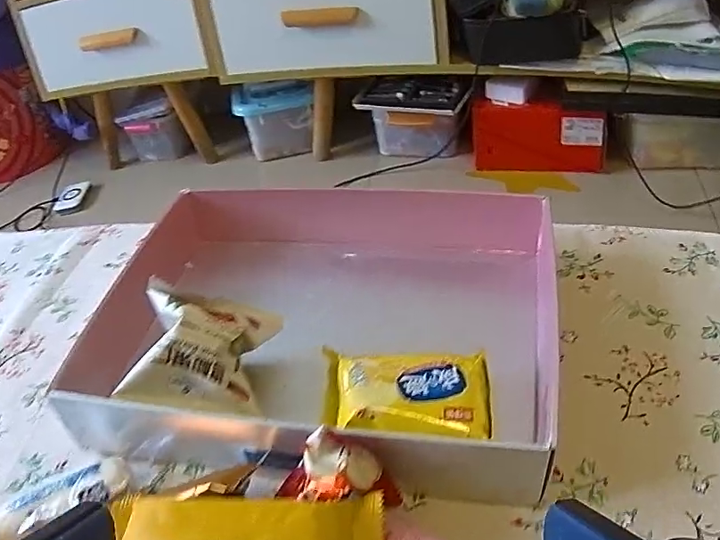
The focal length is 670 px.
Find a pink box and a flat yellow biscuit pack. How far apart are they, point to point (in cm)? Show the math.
Pink box: at (549, 326), depth ≈ 32.3 cm
Flat yellow biscuit pack: at (411, 393), depth ≈ 31.4 cm
Difference in the image plane ≈ 7.9 cm
Depth difference = 32.3 - 31.4 = 0.9 cm
Straight-line distance = √(difference in the image plane² + depth difference²) = √(7.9² + 0.9²) = 8.0 cm
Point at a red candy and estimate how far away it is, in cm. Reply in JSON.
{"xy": [339, 469], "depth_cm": 27.2}
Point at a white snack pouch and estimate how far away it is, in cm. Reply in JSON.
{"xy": [201, 353], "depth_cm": 32.7}
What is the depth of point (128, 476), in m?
0.328
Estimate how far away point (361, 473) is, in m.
0.273
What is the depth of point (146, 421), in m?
0.313
